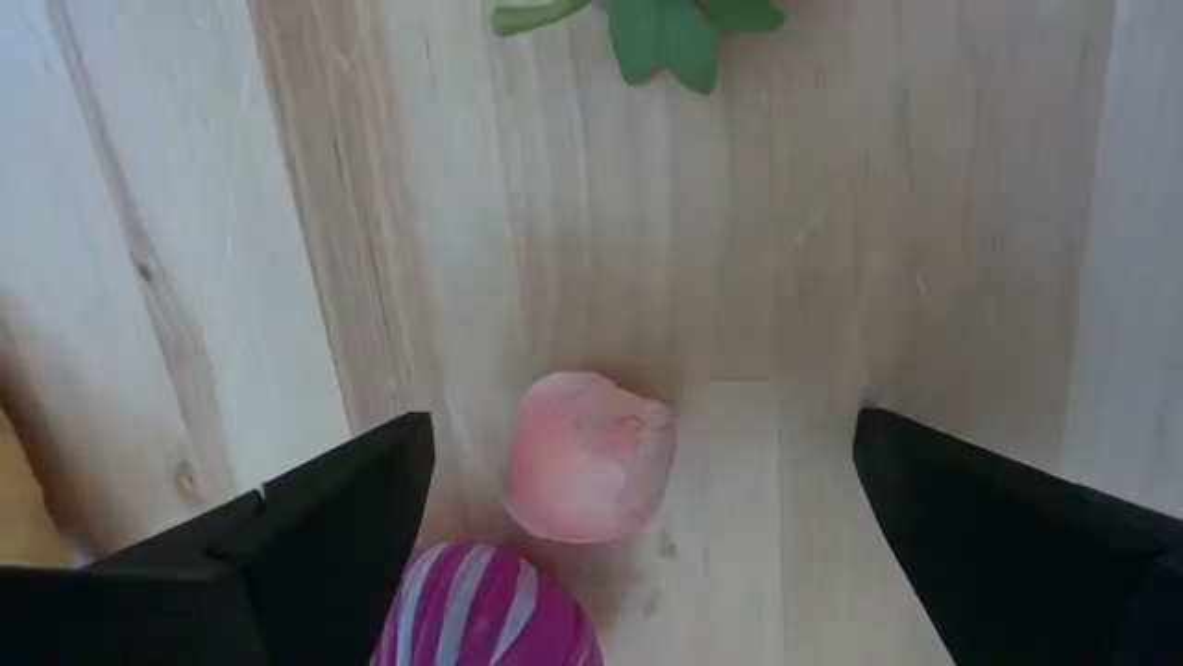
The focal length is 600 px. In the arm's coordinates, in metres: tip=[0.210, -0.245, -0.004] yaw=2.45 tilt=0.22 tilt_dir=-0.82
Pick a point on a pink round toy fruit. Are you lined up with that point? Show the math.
Pink round toy fruit: pixel (594, 444)
Where the gripper would land: (651, 443)
Offset right in the image: about -0.008 m
Offset up in the image: about 0.004 m
Image right, in the arm's axes = (cos(yaw), sin(yaw)) = (cos(2.45), sin(2.45)) = (-0.770, 0.638)
Image up, in the arm's axes = (-sin(yaw), cos(yaw)) = (-0.638, -0.770)
Move = offset right * image right + offset up * image up = -0.008 * (-0.770, 0.638) + 0.004 * (-0.638, -0.770) = (0.004, -0.008) m
Target = tip + move = (0.210, -0.245) + (0.004, -0.008) = (0.214, -0.253) m
Distance to move = sqrt(0.004^2 + (-0.008)^2) = 0.009 m
Lined up (within 0.02 m)? 0.009 < 0.02, so yes
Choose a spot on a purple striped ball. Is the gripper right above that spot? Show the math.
Purple striped ball: pixel (483, 611)
Where the gripper would land: (651, 443)
Offset right in the image: about -0.027 m
Offset up in the image: about -0.028 m
Image right, in the arm's axes = (cos(yaw), sin(yaw)) = (cos(2.45), sin(2.45)) = (-0.770, 0.638)
Image up, in the arm's axes = (-sin(yaw), cos(yaw)) = (-0.638, -0.770)
Move = offset right * image right + offset up * image up = -0.027 * (-0.770, 0.638) + (-0.028) * (-0.638, -0.770) = (0.039, 0.004) m
Target = tip + move = (0.210, -0.245) + (0.039, 0.004) = (0.249, -0.241) m
Distance to move = sqrt(0.039^2 + 0.004^2) = 0.039 m
Lined up (within 0.02 m)? 0.039 >= 0.02, so no
